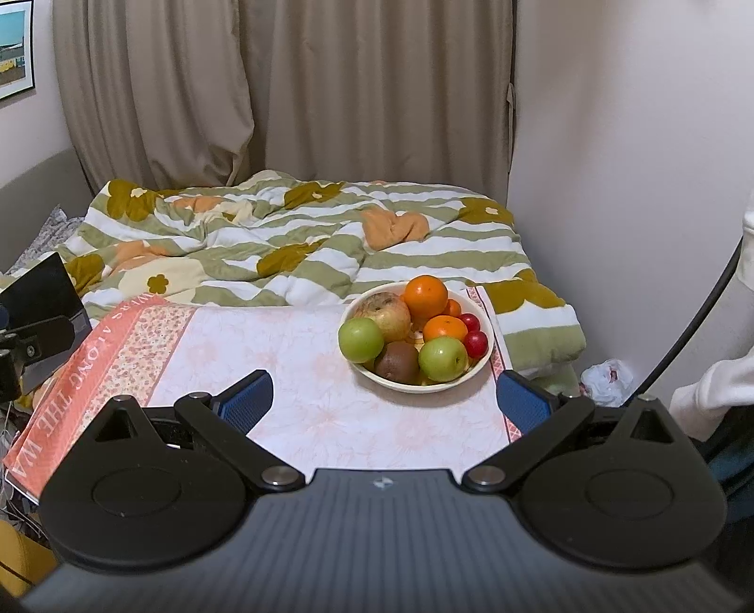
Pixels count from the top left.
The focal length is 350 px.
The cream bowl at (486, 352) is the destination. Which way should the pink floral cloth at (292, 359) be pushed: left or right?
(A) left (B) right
B
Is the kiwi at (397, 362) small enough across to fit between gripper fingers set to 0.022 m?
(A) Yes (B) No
B
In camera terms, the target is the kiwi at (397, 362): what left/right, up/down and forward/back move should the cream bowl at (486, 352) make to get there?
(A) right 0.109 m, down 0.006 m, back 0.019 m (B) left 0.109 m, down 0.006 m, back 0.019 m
B
